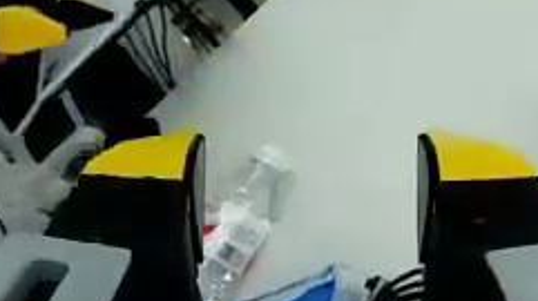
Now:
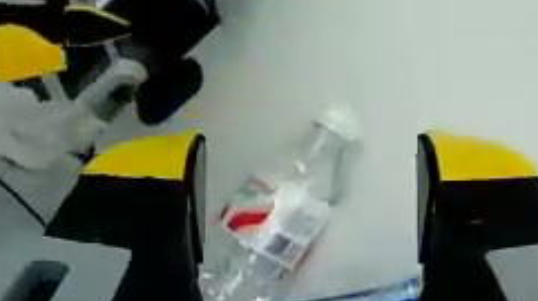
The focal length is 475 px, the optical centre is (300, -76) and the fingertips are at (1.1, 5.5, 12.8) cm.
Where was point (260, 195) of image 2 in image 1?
[209, 211]
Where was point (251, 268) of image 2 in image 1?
[205, 271]
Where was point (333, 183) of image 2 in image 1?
[270, 205]
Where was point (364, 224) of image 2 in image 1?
[300, 238]
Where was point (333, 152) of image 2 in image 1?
[269, 181]
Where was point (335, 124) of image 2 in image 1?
[270, 159]
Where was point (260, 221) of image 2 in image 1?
[210, 232]
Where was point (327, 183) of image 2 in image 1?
[265, 205]
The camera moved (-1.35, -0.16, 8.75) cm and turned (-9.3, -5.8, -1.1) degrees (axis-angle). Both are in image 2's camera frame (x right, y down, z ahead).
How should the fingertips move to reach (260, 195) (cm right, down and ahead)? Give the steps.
Match in image 1: (209, 211)
Lens distortion: too large to triangulate
Estimated depth ≈ 25.6 cm
Right of the camera ≈ -2.5 cm
Down from the camera ≈ 16.7 cm
From the fingertips = (right, down, depth) - fingertips = (-2.5, 16.7, 25.6) - (1.1, 5.5, 12.8) = (-3.6, 11.2, 12.8) cm
Would the fingertips close on that exact spot? no
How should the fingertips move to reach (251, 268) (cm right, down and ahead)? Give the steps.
Match in image 1: (205, 271)
Lens distortion: too large to triangulate
Estimated depth ≈ 22.9 cm
Right of the camera ≈ -3.0 cm
Down from the camera ≈ 20.9 cm
From the fingertips = (right, down, depth) - fingertips = (-3.0, 20.9, 22.9) - (1.1, 5.5, 12.8) = (-4.1, 15.4, 10.1) cm
Would the fingertips close on that exact spot? no
